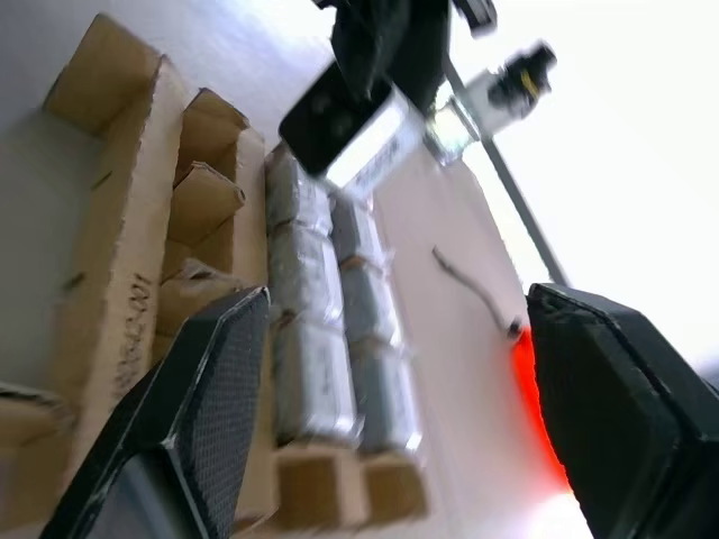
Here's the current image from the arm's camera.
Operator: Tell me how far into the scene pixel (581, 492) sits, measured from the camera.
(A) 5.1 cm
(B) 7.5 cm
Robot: (B) 7.5 cm
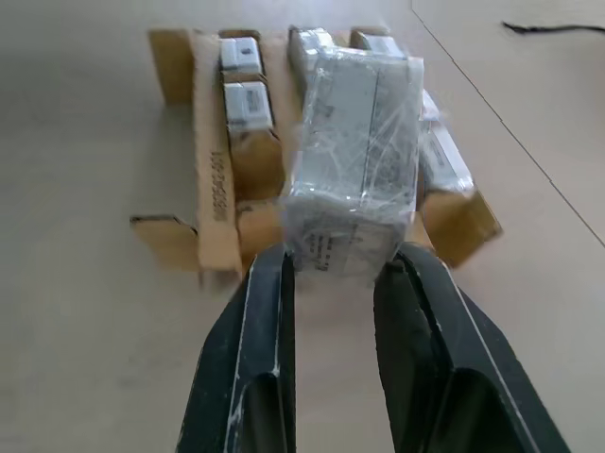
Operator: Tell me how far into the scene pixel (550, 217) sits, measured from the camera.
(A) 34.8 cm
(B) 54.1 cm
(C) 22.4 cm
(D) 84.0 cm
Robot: (C) 22.4 cm
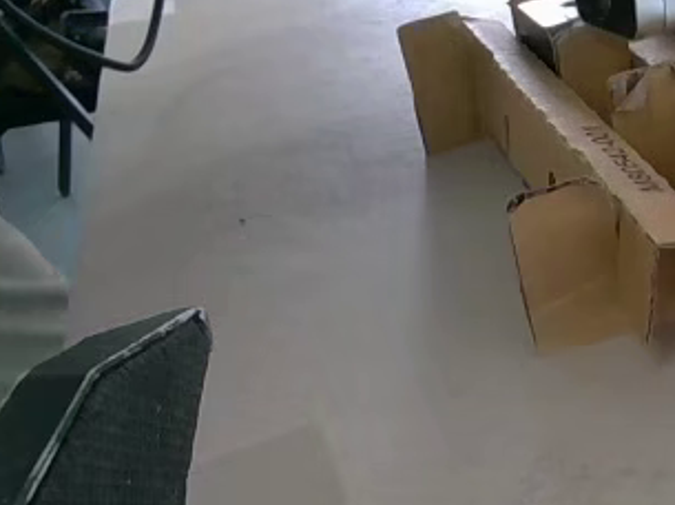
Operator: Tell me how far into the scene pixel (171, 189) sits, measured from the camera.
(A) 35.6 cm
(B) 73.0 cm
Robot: (A) 35.6 cm
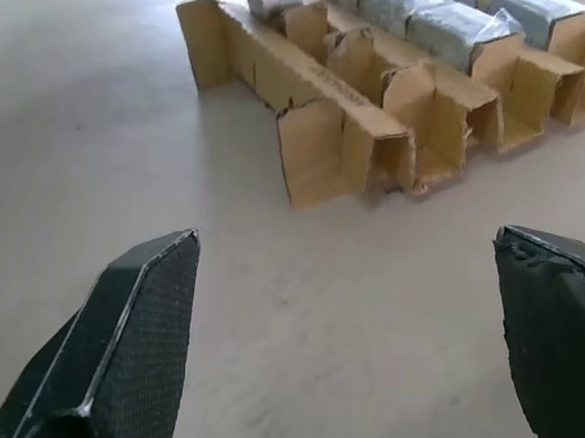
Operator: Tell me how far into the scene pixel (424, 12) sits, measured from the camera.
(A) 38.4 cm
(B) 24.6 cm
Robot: (B) 24.6 cm
